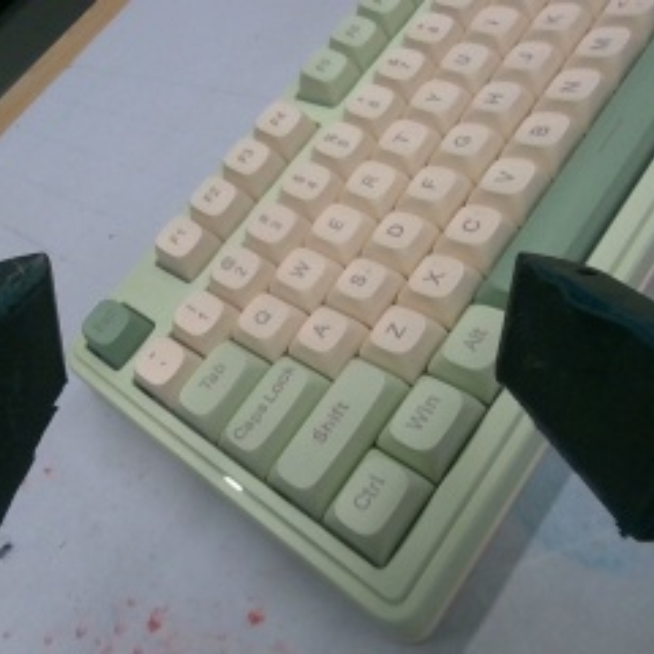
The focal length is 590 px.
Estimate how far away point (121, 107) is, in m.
0.35
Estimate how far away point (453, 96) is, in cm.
19.2
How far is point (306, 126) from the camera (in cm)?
21.2
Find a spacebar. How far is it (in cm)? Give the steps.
Position in the image: (565, 224)
Opposite edges: (583, 138), (639, 177)
Size in the image = √((639 - 583)² + (177 - 138)²) = 68 px
True size ≈ 1.8 cm
Depth = focal length · true size / size in the image = 590 · 1.8 / 68 = 15.6 cm
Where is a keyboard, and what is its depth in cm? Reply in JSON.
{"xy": [489, 129], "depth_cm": 18.0}
